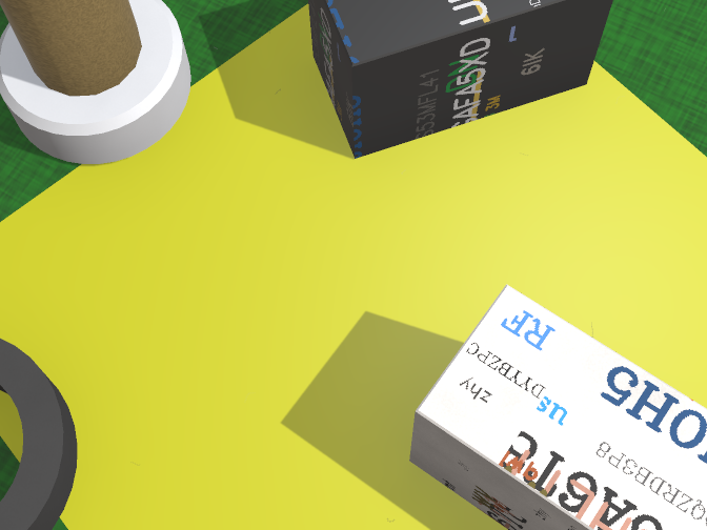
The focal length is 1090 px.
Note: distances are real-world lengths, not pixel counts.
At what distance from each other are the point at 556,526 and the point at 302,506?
0.113m

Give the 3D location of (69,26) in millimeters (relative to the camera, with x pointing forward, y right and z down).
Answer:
(466, -122, -103)

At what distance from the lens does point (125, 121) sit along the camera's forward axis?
51.1 cm

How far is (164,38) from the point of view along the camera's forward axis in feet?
1.727

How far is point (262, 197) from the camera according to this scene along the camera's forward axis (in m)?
0.530

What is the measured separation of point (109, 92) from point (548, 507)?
0.278 m

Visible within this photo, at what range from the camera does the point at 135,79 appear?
1.697ft

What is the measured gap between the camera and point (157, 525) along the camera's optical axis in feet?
1.528

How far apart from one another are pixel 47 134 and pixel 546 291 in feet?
0.807

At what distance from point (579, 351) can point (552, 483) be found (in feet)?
0.169

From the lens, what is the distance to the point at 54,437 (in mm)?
457

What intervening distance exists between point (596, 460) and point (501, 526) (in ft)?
0.270

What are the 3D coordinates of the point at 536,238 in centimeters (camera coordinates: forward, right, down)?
(51.8, 8.6, -1.3)

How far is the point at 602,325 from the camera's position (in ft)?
1.638

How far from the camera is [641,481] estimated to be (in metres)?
0.393

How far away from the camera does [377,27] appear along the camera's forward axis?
47.1 centimetres

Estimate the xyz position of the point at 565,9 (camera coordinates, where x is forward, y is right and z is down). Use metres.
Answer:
(0.483, 0.093, -0.112)

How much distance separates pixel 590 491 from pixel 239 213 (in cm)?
22.1
